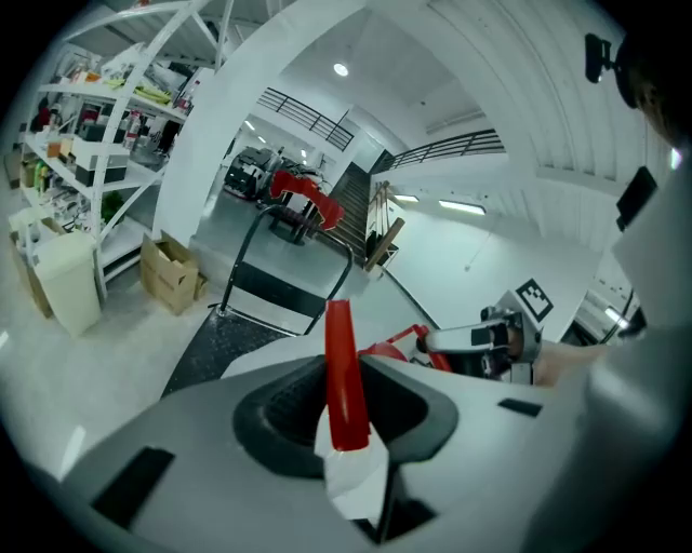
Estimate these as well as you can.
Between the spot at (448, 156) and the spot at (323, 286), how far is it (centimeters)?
390 cm.
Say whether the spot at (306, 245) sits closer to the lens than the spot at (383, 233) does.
Yes.
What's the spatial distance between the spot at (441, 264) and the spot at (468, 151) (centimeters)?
237 cm.
